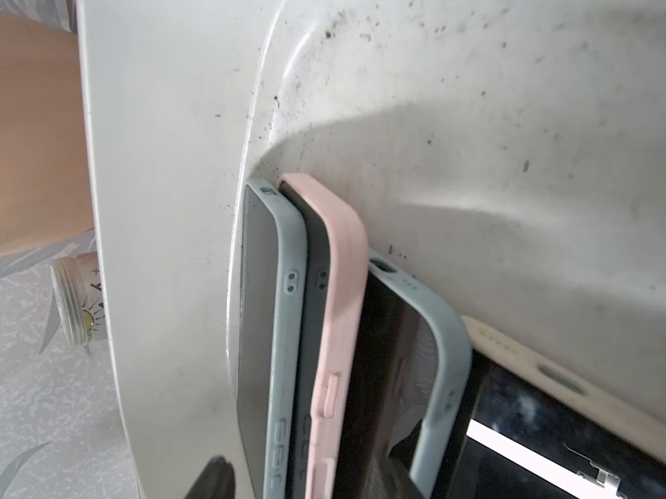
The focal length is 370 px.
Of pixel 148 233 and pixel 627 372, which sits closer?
pixel 627 372

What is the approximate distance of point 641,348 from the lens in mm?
90

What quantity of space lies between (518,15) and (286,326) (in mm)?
105

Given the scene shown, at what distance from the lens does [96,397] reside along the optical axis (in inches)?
24.98

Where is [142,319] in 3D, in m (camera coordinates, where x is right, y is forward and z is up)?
(-0.104, 0.191, -0.036)

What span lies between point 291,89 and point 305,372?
11.0 centimetres

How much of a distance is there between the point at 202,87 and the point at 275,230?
7.0cm

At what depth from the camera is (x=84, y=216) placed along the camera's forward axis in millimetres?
307

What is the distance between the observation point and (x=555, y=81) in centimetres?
9.5

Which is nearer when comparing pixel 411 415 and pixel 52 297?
pixel 411 415

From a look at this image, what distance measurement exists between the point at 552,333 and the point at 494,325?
0.60 inches

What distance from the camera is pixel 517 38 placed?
3.88 inches

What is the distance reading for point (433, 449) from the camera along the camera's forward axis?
107 mm

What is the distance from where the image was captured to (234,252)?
203 millimetres

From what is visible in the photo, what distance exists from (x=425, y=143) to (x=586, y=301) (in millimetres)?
60

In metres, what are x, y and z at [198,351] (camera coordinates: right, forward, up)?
(-0.084, 0.221, -0.059)

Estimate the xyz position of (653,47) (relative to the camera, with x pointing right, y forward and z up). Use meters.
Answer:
(0.064, 0.082, 0.038)

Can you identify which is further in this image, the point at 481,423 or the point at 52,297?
the point at 52,297

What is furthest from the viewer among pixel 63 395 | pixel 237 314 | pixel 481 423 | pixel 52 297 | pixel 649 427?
pixel 63 395

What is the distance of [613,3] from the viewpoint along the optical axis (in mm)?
84

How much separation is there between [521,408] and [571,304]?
2.8 centimetres

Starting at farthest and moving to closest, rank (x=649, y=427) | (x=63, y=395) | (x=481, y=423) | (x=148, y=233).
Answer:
(x=63, y=395) → (x=148, y=233) → (x=481, y=423) → (x=649, y=427)

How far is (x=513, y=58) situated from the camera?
0.100 metres
